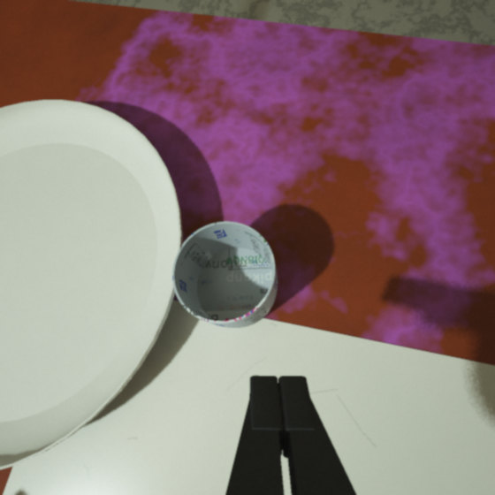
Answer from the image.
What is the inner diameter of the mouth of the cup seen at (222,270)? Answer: around 0.050 metres
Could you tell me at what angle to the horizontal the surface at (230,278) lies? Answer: around 0°
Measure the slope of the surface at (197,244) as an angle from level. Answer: around 89°
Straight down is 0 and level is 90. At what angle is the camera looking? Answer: around 20°
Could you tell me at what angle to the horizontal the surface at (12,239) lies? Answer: around 0°
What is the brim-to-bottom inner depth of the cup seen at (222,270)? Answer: around 0.036 metres
